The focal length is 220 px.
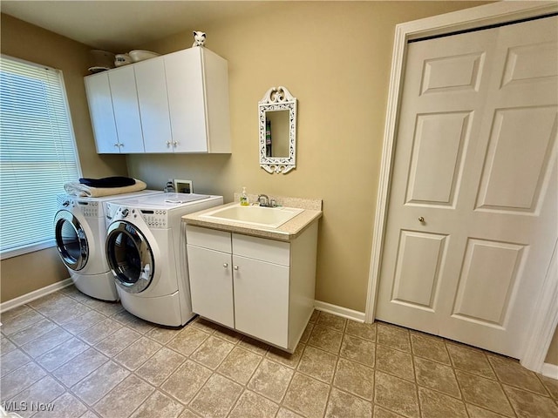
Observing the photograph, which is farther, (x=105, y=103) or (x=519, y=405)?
(x=105, y=103)

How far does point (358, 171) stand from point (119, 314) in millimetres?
2250

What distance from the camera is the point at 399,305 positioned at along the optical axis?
1723 mm

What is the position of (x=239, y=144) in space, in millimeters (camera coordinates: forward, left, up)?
(1959, 349, 564)

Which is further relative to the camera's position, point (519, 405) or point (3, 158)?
point (3, 158)

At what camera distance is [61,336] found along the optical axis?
1.63 meters

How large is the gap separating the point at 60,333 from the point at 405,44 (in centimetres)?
309

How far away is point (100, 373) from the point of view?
1354 millimetres

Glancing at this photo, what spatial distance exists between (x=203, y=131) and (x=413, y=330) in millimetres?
2253

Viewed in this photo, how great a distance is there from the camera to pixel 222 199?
201 centimetres

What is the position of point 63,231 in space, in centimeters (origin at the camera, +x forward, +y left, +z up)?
(203, 196, -20)

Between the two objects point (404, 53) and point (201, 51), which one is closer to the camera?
point (404, 53)

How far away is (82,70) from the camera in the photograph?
2.26 m

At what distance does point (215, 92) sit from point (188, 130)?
0.37 m

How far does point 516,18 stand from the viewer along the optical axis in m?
1.16

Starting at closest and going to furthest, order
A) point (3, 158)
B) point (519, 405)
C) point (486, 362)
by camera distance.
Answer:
point (519, 405) → point (486, 362) → point (3, 158)

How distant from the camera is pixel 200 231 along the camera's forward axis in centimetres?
154

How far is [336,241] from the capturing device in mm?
1779

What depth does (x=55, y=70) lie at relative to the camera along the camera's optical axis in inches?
82.0

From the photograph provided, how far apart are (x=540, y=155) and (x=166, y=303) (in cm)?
251

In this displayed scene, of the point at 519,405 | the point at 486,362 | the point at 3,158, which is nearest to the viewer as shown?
the point at 519,405

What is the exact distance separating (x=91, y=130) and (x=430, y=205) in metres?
3.26

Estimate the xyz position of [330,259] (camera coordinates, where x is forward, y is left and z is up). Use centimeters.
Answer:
(183, -42, -41)
